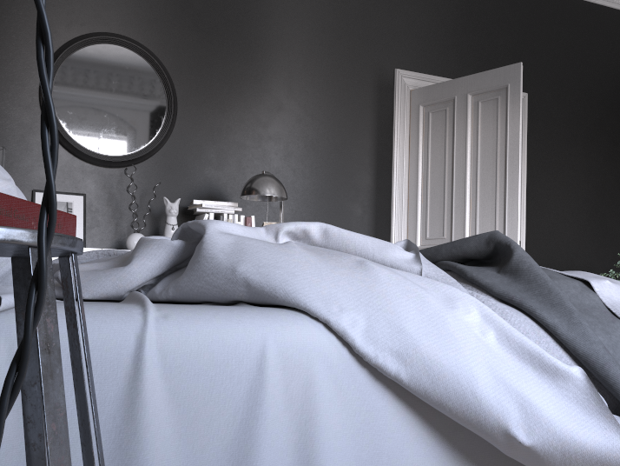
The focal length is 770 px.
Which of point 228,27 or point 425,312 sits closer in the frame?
point 425,312

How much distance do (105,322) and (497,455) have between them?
0.99m

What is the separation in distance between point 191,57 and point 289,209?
131cm

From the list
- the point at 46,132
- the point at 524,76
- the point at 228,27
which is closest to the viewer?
the point at 46,132

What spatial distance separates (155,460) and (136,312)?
0.95 ft

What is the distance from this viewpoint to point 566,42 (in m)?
7.23

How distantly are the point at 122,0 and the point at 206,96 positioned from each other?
0.86m

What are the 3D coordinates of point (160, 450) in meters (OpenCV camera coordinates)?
(-0.29, 0.42, 1.48)

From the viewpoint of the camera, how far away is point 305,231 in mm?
2100

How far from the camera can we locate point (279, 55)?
19.5ft

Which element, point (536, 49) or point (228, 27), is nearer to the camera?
point (228, 27)

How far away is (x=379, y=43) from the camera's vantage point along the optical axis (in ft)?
20.8

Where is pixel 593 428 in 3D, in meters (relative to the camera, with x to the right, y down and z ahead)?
(0.62, 0.42, 1.65)

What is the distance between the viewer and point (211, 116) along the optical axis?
18.6ft

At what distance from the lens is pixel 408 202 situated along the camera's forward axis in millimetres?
6345

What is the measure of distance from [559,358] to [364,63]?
4767mm

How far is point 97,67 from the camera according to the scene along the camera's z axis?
5.31m

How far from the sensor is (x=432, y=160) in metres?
6.21

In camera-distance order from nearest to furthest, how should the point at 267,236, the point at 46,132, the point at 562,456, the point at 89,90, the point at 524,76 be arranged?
the point at 46,132, the point at 562,456, the point at 267,236, the point at 89,90, the point at 524,76

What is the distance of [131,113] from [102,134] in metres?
0.26

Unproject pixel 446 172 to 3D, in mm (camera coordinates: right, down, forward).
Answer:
(1078, -474, 6082)

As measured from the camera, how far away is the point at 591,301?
2006mm

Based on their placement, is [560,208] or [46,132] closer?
[46,132]
